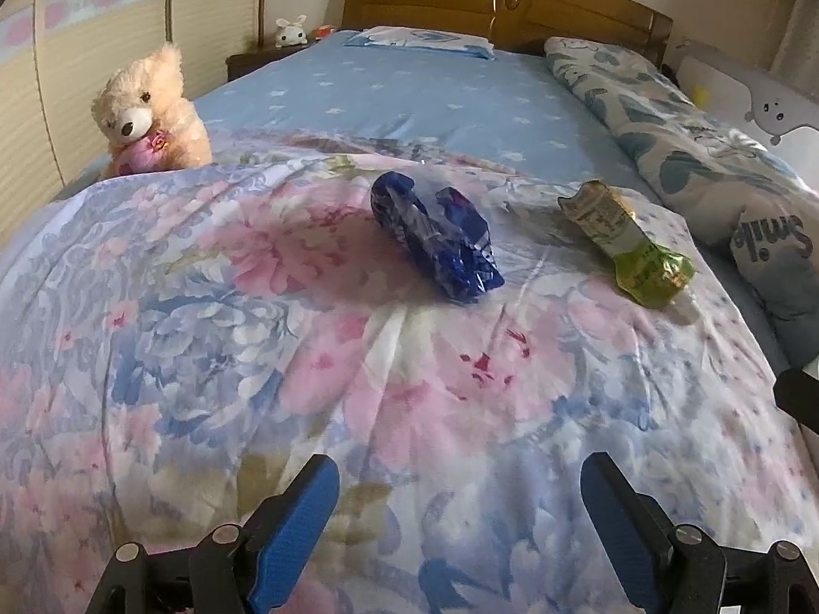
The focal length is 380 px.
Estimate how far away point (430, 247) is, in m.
0.21
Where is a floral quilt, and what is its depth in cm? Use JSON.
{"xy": [363, 395], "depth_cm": 17.9}
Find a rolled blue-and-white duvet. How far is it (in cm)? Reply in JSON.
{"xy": [753, 185], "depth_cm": 39.5}
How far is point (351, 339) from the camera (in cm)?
19.9
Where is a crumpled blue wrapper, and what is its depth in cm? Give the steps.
Position in the image: (434, 238)
Endpoints: (414, 256), (471, 202)
Apparent span = √((471 − 414)² + (256 − 202)²) = 79 px
Actual span ≈ 4.7 cm
Depth = focal length × actual span ÷ apparent span = 380 × 4.7 ÷ 79 = 22.6 cm
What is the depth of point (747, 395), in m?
0.21
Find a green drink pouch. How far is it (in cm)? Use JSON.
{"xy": [629, 242], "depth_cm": 26.4}
